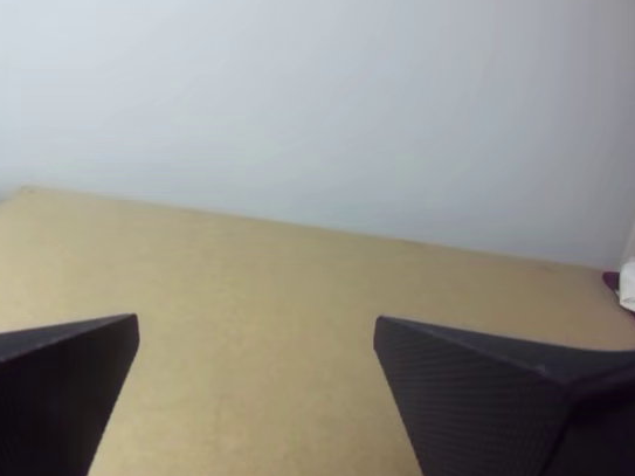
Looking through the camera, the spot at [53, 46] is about 492 millimetres away.
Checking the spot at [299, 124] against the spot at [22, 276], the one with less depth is the spot at [22, 276].
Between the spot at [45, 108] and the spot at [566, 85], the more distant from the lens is the spot at [566, 85].
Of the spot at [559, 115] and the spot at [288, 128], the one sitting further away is the spot at [559, 115].
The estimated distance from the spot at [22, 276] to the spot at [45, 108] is 399 millimetres.
